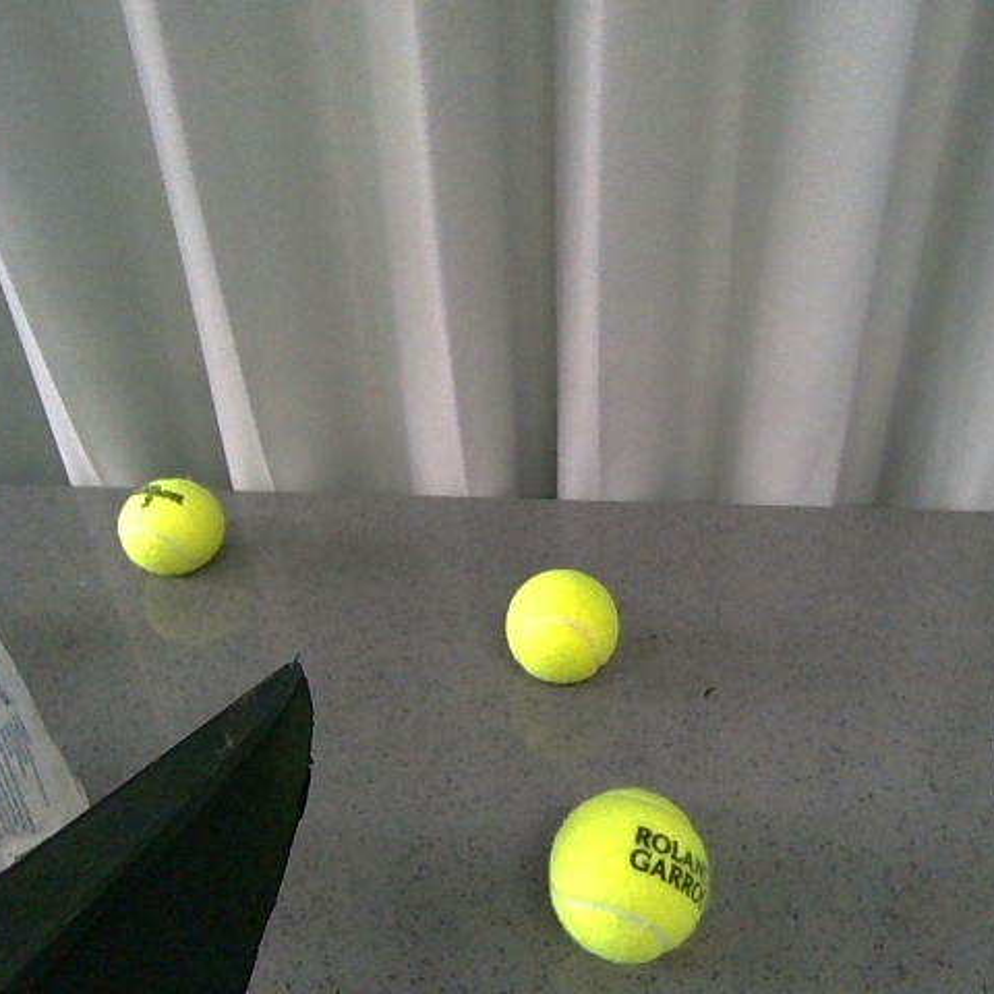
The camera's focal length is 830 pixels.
Q: Which vertical adjustment, up or down in the camera picture, aims the jaws straight at the ball near x=630, y=874?
A: up
B: down
A: B: down
Q: How far back from the lens is the ball near x=630, y=874?
A: 330 mm
B: 114 mm
C: 67 mm
D: 194 mm
A: A: 330 mm
